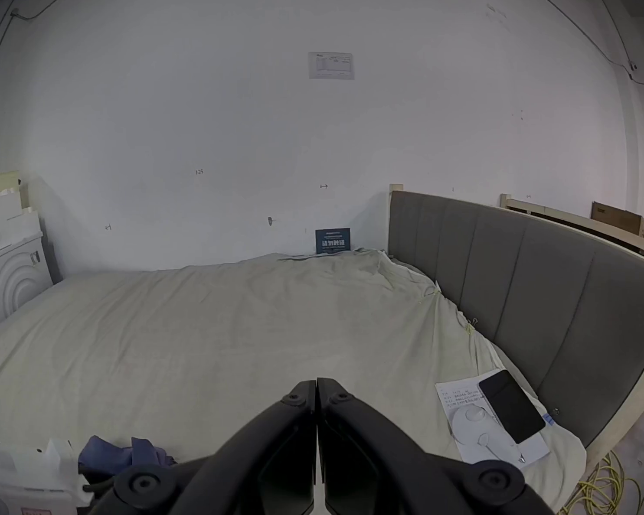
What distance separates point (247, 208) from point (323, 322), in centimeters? 78.8 centimeters
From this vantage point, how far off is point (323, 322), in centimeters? 61.4 centimeters
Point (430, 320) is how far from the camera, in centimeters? 56.8 centimeters
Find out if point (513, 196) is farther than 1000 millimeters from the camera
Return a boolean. true
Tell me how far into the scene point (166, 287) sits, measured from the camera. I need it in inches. 34.6 inches
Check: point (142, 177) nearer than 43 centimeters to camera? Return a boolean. false
